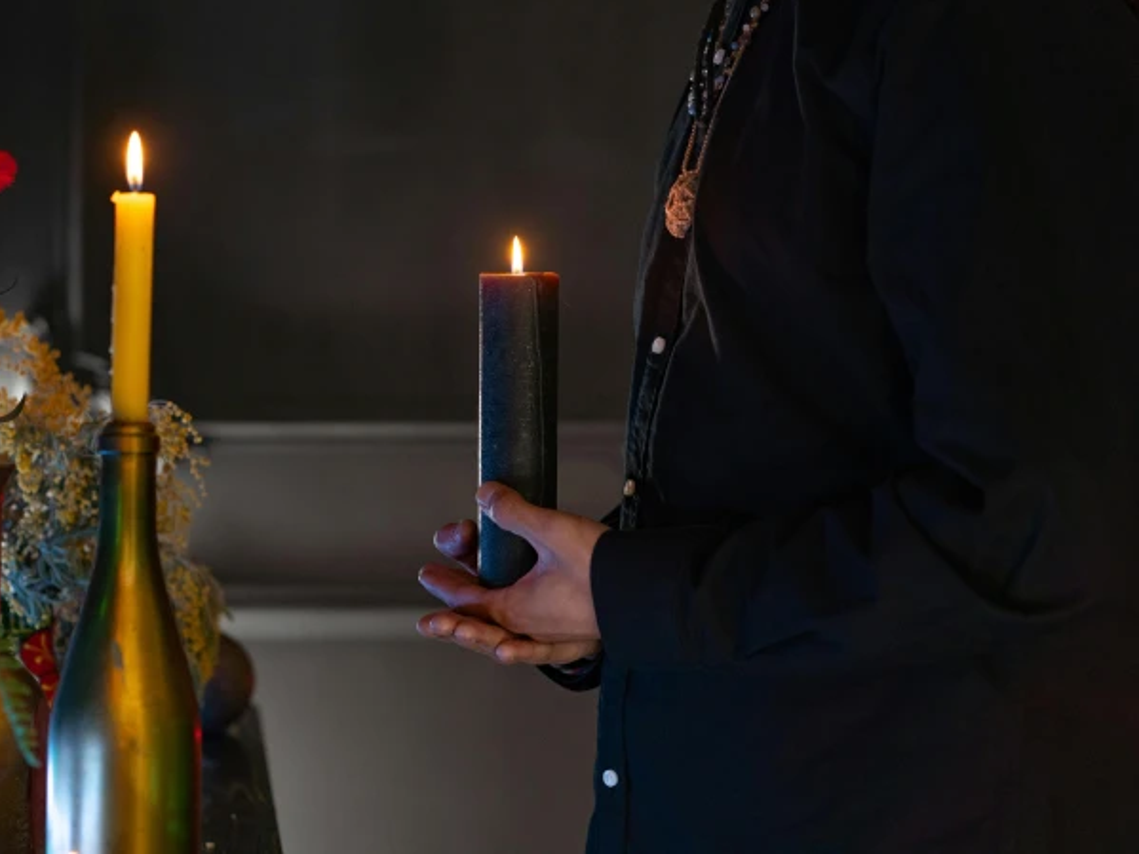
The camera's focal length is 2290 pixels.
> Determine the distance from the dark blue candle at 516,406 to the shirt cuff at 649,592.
0.13 meters
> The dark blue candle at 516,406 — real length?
0.20 meters
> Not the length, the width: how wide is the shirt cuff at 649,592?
0.06 meters
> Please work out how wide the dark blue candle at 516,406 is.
0.04 meters
